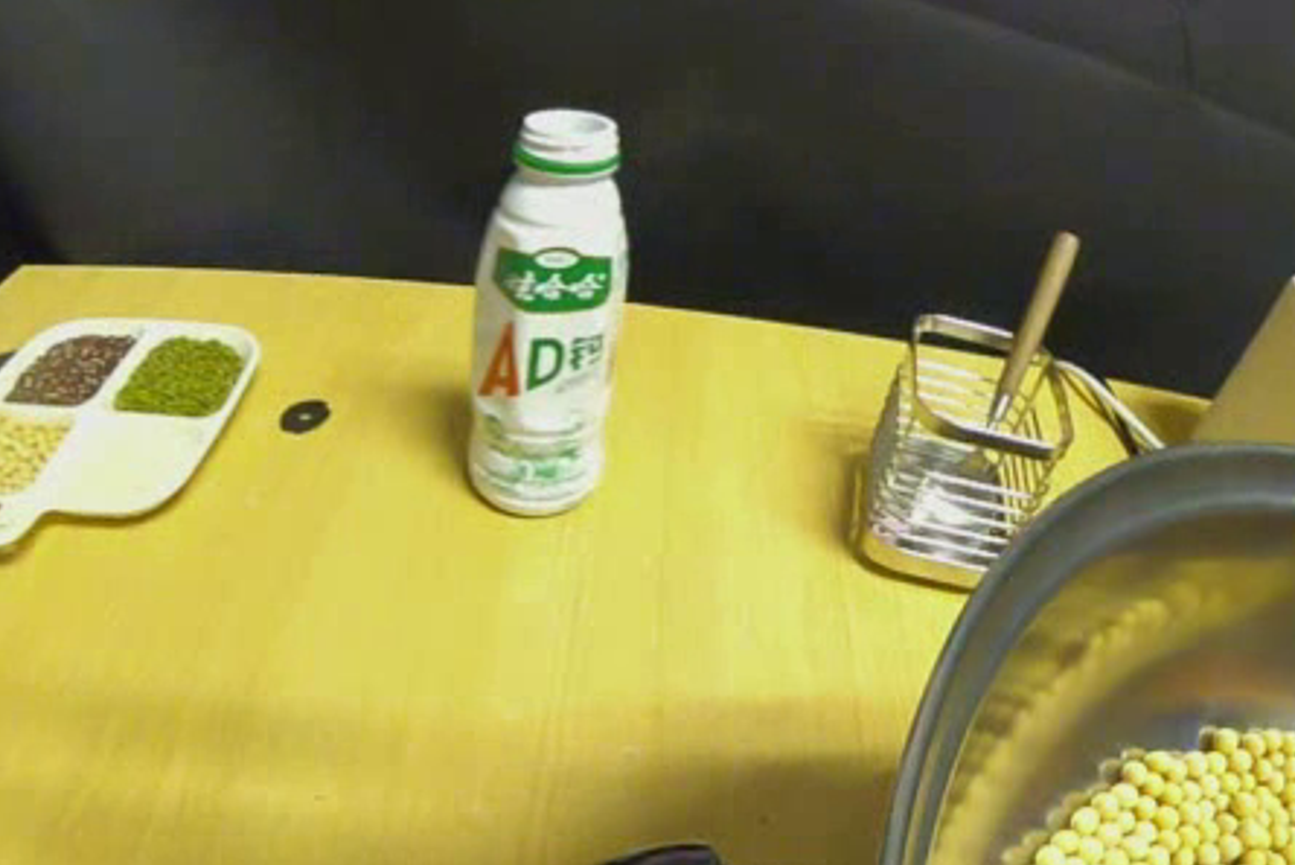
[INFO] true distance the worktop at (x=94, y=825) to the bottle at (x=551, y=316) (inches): 11.4
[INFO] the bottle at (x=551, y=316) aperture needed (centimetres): 6.0
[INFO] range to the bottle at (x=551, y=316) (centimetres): 35.8
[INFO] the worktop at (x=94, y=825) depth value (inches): 10.7
